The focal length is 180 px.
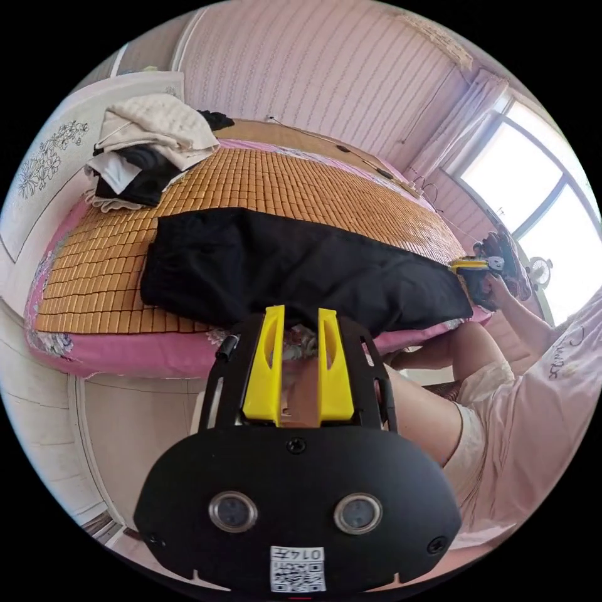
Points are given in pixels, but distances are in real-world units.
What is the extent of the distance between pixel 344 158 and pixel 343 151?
0.853 ft

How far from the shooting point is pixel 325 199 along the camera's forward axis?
538 mm

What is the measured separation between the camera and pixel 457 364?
1.483ft

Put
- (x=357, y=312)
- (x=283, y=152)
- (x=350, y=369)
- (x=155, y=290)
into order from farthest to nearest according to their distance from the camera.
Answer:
(x=283, y=152) → (x=357, y=312) → (x=155, y=290) → (x=350, y=369)

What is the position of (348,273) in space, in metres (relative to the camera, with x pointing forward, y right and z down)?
(0.331, 0.085, -0.065)

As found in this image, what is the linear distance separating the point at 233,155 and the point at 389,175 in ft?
3.750

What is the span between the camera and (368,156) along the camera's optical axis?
1247 millimetres

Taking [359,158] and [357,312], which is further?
[359,158]

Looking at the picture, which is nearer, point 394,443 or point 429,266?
point 394,443

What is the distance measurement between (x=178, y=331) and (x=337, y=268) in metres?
0.293

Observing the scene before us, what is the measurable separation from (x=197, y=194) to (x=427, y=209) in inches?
57.35

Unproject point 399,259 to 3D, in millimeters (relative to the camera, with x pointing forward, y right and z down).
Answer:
(442, 268, -134)

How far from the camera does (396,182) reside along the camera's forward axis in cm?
107.1

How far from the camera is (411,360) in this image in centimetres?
78.8

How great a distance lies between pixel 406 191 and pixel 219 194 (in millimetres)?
1330

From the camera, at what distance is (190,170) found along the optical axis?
0.403 metres

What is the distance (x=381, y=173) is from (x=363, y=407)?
5.016 ft

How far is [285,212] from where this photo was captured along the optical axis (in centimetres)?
42.8

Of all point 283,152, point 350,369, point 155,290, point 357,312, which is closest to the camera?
point 350,369

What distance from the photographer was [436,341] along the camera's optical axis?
61.9cm

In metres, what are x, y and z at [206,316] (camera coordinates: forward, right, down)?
(0.227, -0.137, 0.013)

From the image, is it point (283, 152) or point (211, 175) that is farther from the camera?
point (283, 152)

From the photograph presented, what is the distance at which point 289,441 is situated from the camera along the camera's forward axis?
0.047 metres
